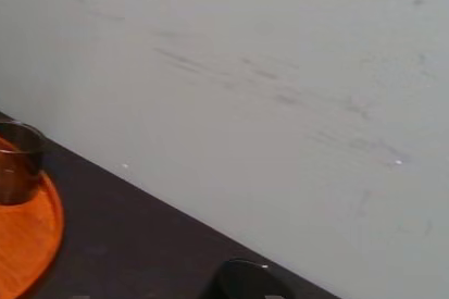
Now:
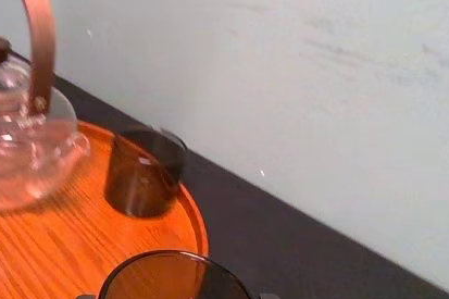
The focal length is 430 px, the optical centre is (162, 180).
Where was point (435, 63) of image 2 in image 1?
[253, 72]
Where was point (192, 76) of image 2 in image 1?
[60, 77]
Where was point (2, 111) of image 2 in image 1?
out of view
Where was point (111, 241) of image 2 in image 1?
out of view
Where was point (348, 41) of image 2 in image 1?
[188, 51]
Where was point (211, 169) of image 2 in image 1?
[78, 162]
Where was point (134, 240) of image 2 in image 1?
out of view
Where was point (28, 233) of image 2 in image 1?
out of view
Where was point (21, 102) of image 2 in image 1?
out of view
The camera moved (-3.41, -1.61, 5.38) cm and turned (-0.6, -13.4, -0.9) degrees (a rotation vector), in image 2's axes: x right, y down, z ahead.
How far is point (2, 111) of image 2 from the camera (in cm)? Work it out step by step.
In image 1: out of view, so can't triangulate
Depth by eye: about 31.7 cm
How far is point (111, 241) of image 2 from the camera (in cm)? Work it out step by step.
In image 1: out of view, so can't triangulate
Depth by eye: about 35.0 cm
